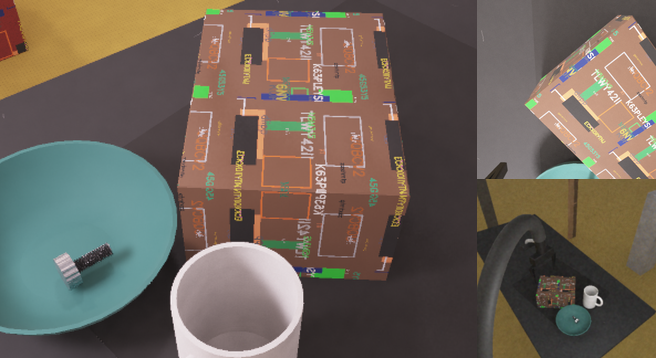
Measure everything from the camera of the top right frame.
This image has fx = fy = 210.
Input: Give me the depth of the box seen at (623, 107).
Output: 8.5 inches
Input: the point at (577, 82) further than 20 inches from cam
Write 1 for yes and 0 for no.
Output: 0
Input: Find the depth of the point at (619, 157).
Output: 9.4 inches
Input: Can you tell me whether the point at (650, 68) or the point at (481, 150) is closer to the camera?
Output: the point at (650, 68)
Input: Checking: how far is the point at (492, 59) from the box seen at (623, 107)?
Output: 7.8 inches
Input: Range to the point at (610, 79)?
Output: 8.2 inches
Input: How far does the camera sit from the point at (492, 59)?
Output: 12.1 inches
